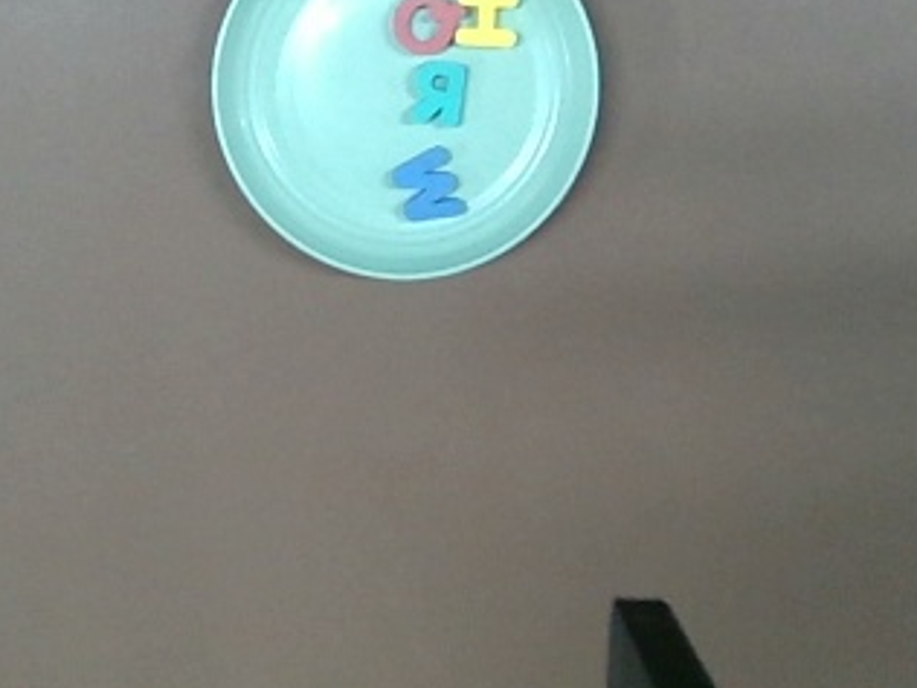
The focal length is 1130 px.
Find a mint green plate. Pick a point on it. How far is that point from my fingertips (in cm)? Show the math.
Where the fingertips would meet: pixel (281, 655), depth ≈ 16.4 cm
Mint green plate: pixel (326, 103), depth ≈ 60.2 cm
Forward = object depth − fingertip depth = 60.2 − 16.4 = 43.8 cm
Right of the fingertips ≈ -0.3 cm
Down from the fingertips ≈ -13.0 cm
Straight-line distance = √(forward² + right² + down²) = √(43.8² + (-0.3)² + (-13.0)²) = 45.7 cm
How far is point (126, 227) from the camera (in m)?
0.62
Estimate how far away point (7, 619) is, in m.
0.67
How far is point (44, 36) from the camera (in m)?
0.61
